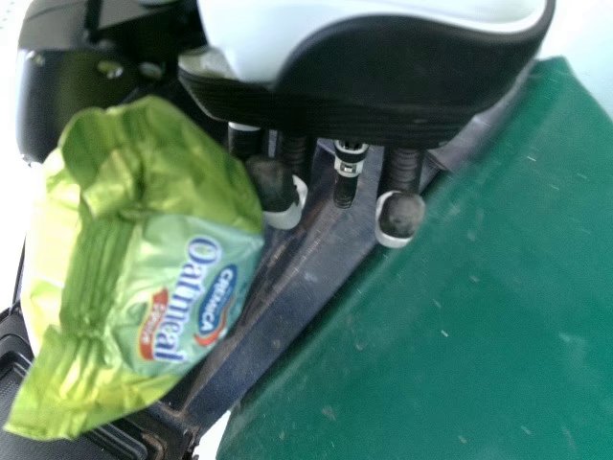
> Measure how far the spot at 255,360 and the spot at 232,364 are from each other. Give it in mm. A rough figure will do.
18
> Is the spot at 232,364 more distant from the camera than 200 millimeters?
Yes
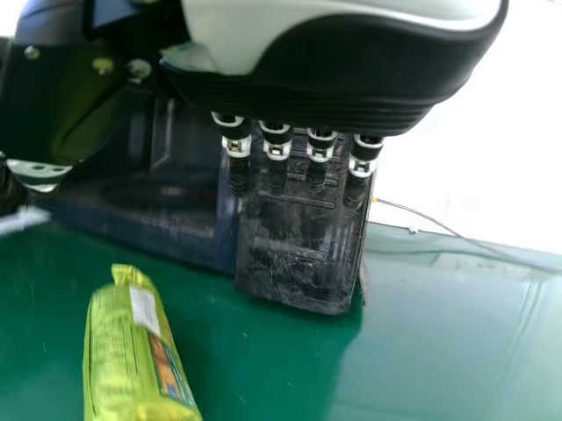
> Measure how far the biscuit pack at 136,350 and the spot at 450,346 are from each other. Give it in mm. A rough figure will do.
242
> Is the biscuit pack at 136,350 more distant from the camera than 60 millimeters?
Yes
